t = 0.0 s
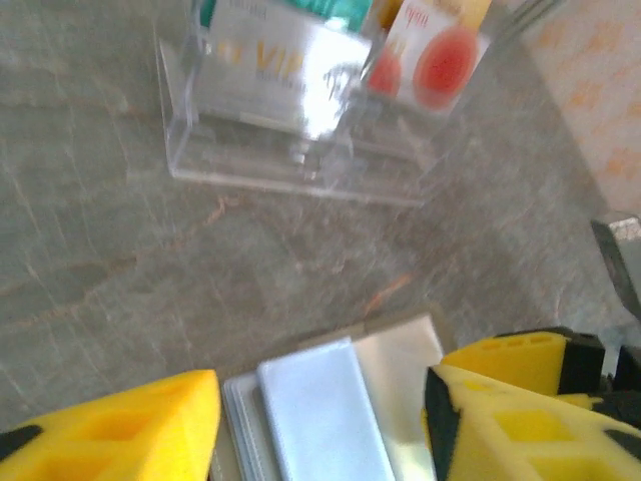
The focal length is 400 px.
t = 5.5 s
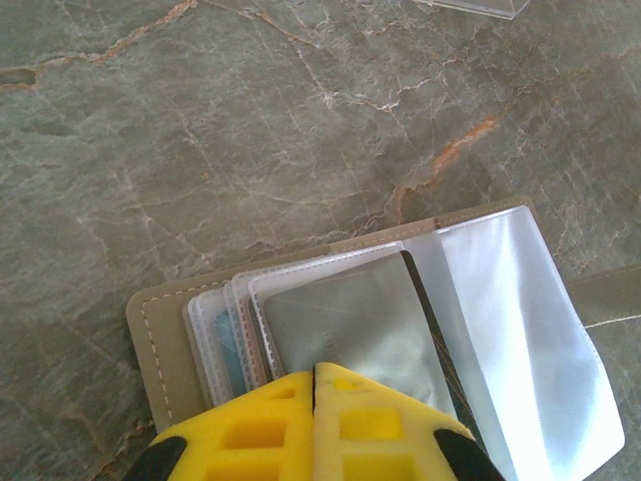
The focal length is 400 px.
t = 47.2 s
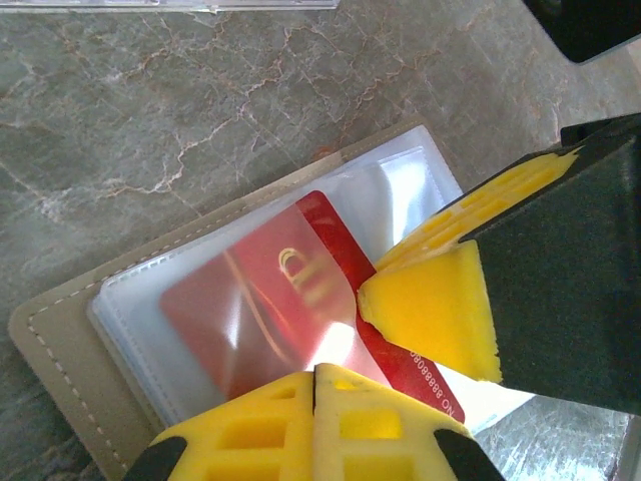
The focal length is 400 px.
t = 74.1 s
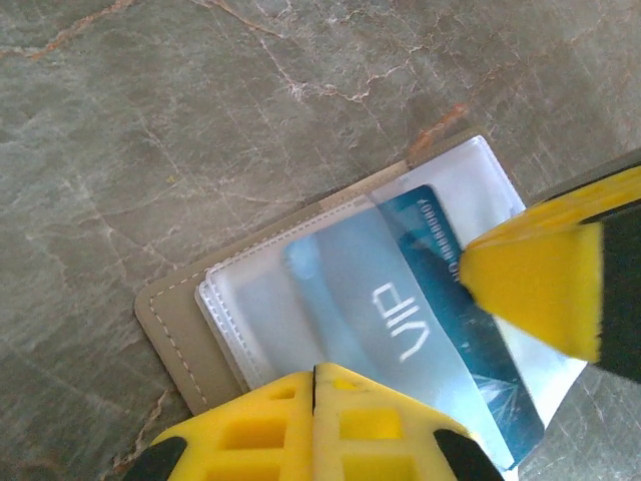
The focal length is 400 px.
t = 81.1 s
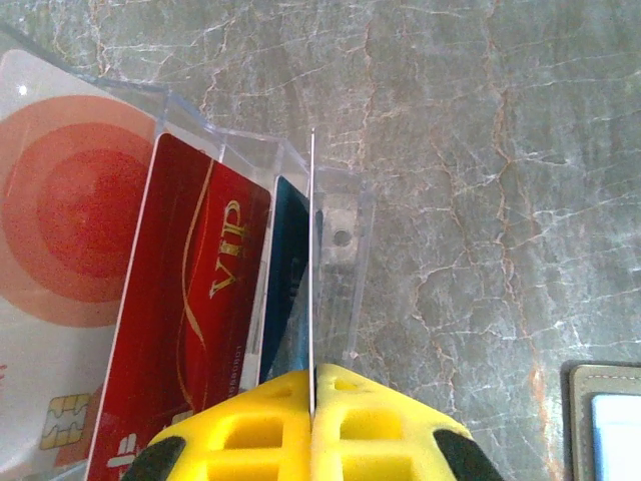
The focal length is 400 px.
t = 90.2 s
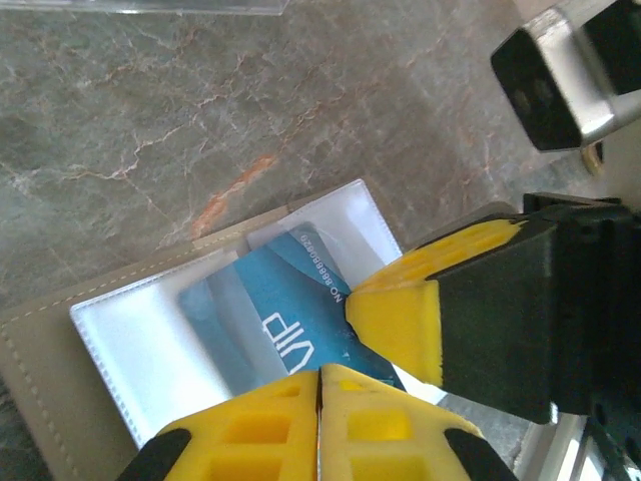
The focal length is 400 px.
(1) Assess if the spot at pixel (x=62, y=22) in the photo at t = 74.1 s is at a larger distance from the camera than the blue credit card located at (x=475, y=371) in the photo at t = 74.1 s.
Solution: No
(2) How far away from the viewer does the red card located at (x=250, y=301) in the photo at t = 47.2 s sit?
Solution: Around 10cm.
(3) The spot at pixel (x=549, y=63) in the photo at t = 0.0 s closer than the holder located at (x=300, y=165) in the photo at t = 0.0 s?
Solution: No
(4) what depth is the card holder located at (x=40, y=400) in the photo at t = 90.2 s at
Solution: Depth: 9cm.
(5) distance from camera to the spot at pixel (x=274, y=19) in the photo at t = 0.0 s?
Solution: It's 18cm away.
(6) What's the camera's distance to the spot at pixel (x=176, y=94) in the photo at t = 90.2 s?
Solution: It's about 15cm away.
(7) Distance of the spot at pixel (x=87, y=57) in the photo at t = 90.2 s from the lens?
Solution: It's 13cm away.
